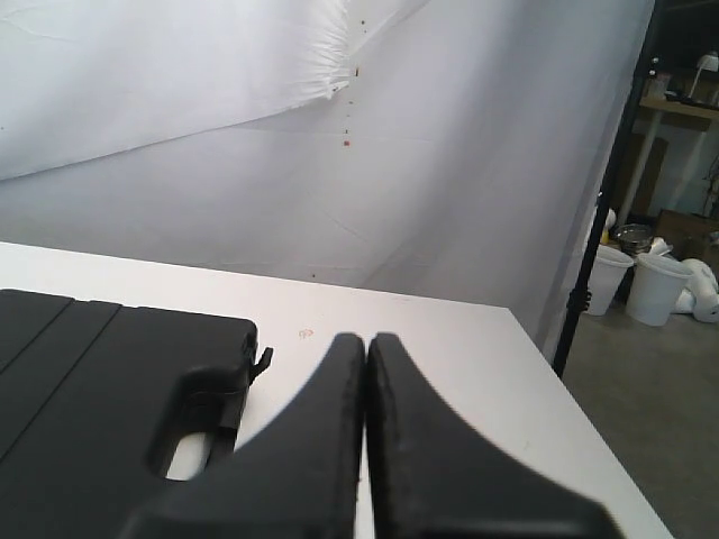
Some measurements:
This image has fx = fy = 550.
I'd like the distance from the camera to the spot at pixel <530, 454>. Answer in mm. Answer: Around 478 millimetres
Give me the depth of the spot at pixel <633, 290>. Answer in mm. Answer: Around 3015 millimetres
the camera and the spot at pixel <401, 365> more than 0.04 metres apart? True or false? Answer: True
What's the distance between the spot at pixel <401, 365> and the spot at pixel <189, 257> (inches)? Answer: Around 37.3 inches
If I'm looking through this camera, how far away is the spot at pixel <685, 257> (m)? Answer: Around 3.517 metres
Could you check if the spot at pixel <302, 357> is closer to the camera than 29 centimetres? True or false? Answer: False
